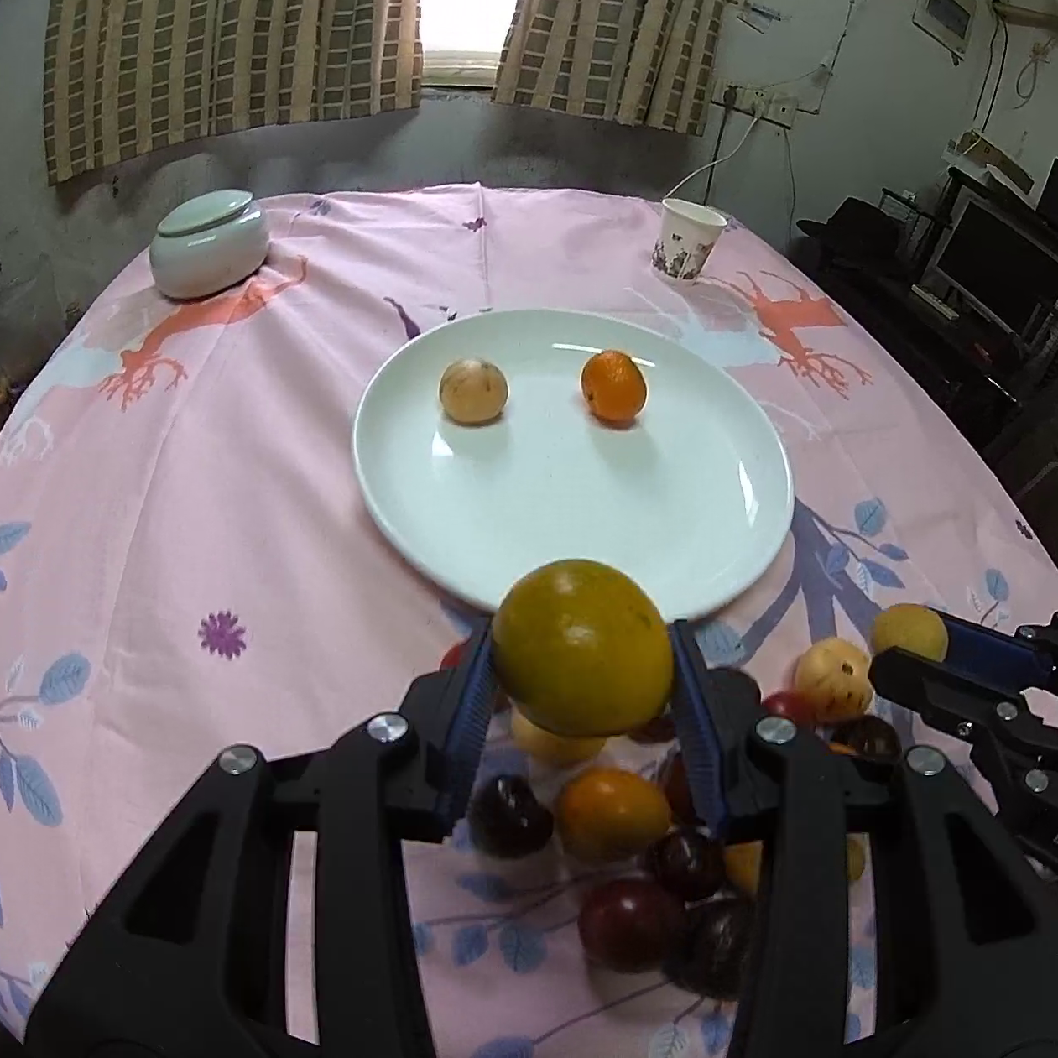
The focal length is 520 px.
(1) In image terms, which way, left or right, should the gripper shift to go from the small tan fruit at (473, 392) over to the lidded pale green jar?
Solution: Left.
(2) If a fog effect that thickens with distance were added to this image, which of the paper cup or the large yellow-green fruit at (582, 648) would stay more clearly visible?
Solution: The large yellow-green fruit.
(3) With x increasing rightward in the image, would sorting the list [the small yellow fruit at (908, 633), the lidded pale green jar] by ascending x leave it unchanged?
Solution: No.
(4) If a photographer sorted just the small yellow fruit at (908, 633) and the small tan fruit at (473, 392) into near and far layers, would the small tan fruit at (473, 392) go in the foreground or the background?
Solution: The background.
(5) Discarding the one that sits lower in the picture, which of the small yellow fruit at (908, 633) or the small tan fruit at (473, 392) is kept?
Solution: The small tan fruit.
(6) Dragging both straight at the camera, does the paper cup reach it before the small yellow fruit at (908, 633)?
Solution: No.
